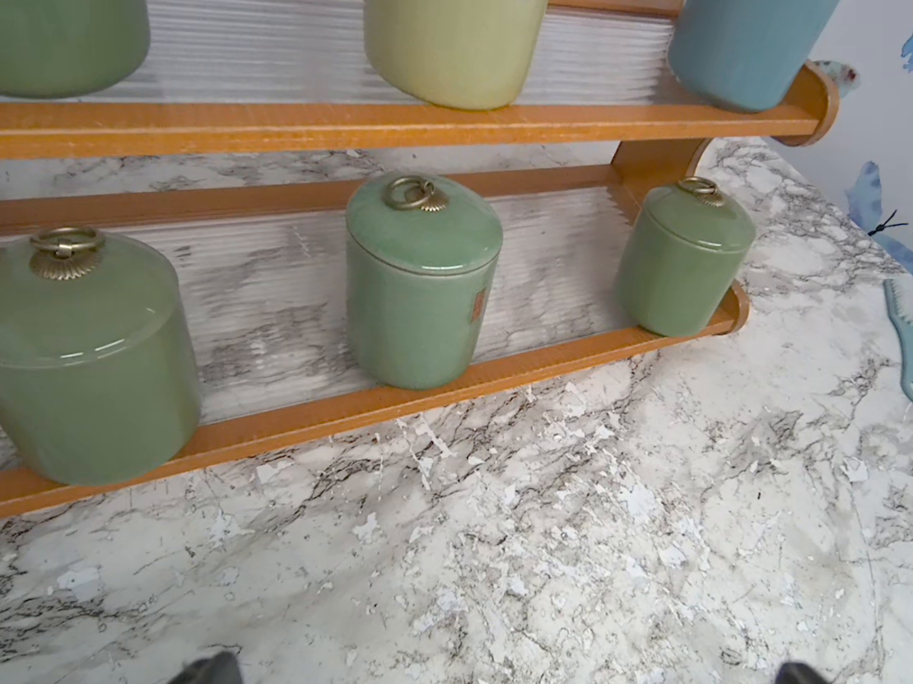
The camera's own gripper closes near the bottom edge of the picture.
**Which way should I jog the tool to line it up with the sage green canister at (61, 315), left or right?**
Left, I think.

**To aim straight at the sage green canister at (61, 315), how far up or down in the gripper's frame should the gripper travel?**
Approximately 0.6 in up.

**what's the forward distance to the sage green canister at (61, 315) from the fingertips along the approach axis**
4.8 in or so.

